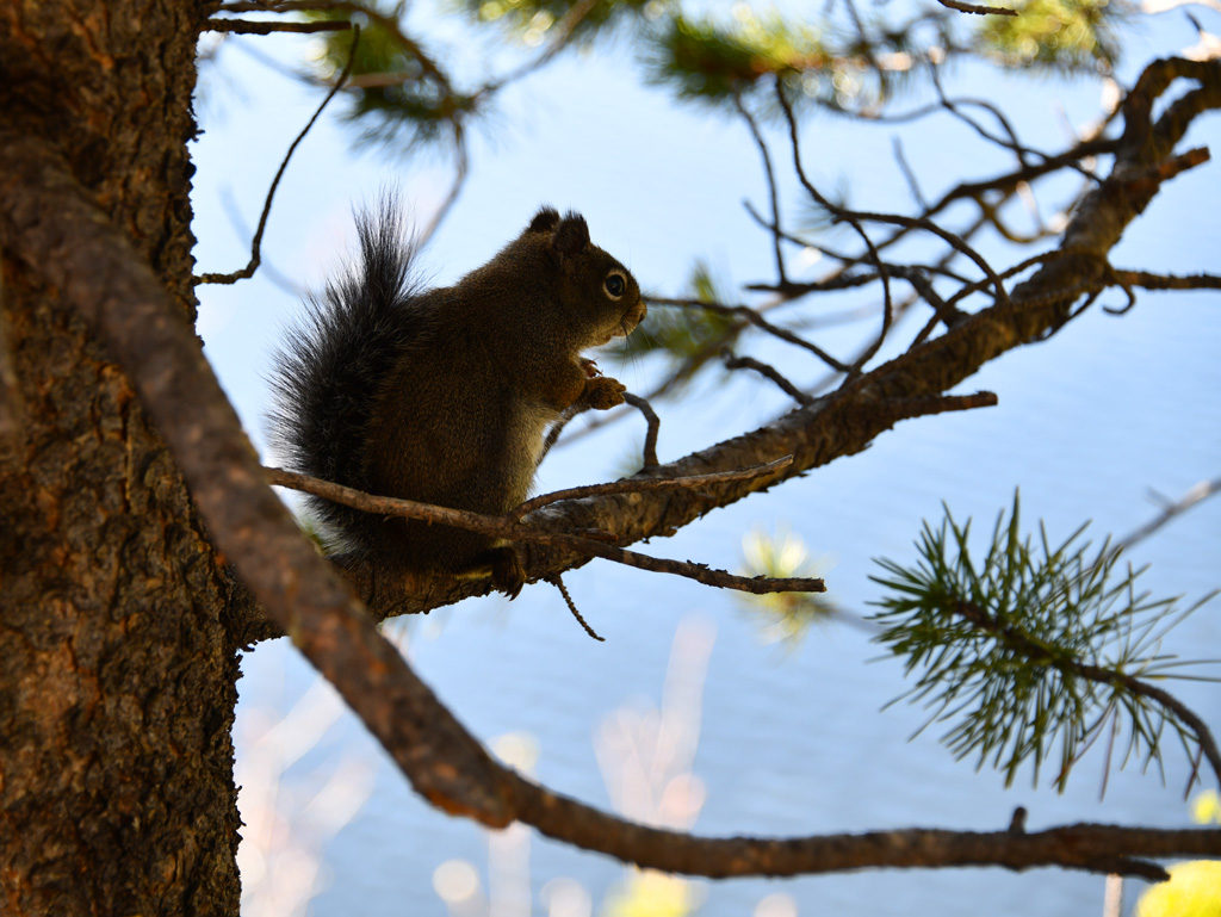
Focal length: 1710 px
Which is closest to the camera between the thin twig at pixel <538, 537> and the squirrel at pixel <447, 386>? thin twig
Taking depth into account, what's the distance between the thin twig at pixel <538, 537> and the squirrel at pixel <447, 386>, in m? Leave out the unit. 0.175
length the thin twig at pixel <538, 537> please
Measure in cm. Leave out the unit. 19.2
